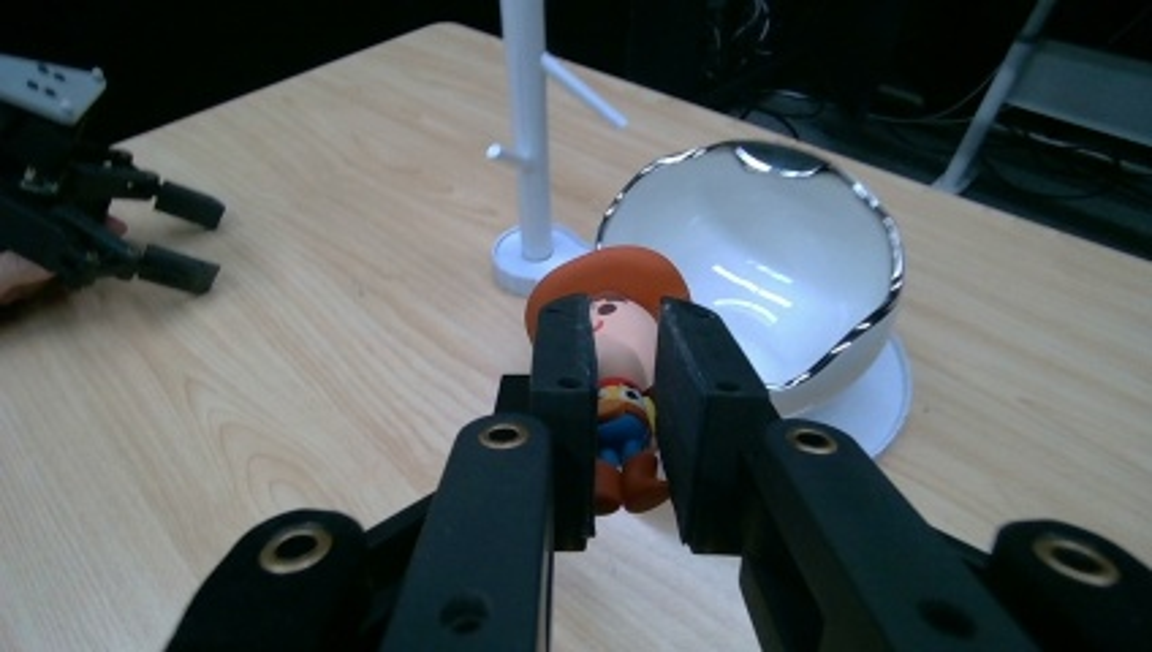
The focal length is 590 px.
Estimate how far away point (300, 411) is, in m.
0.32
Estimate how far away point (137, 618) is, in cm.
24.4
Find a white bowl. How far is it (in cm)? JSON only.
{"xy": [778, 237], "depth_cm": 31.6}
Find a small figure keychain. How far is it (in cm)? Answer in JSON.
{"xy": [626, 278], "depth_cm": 15.8}
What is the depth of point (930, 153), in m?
1.65
